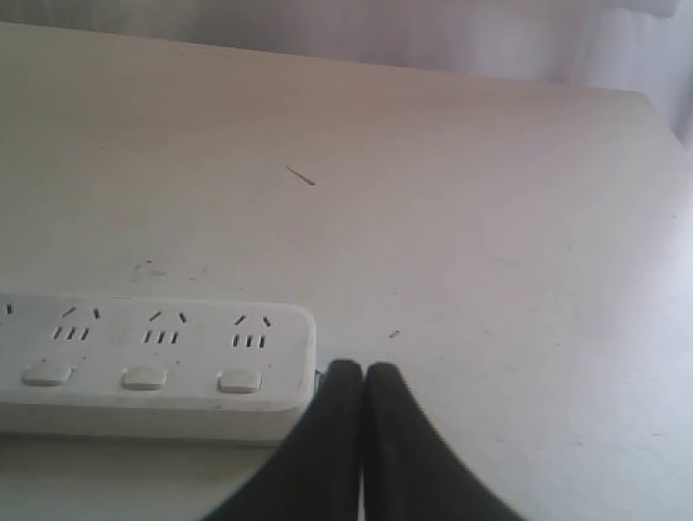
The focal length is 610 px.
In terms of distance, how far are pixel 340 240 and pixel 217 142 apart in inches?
7.06

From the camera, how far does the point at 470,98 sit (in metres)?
0.670

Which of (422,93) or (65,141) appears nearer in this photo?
(65,141)

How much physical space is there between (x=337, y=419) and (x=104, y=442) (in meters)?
0.238

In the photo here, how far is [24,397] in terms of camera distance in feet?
0.868

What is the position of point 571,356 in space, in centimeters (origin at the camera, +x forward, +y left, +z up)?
(35.8, -13.2, -5.6)

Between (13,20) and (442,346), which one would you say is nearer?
(442,346)

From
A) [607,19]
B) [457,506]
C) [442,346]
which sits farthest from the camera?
[607,19]

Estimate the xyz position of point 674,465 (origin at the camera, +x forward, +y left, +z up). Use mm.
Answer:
(303, -161, -100)

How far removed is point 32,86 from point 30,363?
44.0 cm

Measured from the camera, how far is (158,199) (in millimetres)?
466

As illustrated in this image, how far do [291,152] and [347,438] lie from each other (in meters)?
0.471

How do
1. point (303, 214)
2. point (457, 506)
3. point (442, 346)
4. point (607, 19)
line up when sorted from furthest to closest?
point (607, 19) → point (303, 214) → point (442, 346) → point (457, 506)

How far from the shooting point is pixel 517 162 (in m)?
0.554

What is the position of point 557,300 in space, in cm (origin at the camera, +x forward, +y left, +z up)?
(39.9, -13.8, -2.6)

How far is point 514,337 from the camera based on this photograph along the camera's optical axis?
1.208ft

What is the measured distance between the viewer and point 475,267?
0.421m

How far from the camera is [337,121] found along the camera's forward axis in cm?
60.2

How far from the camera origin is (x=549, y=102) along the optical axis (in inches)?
26.59

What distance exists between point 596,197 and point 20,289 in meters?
0.434

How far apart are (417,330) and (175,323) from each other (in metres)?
0.143

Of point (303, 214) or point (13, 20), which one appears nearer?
point (303, 214)

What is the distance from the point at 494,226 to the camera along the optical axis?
465 millimetres
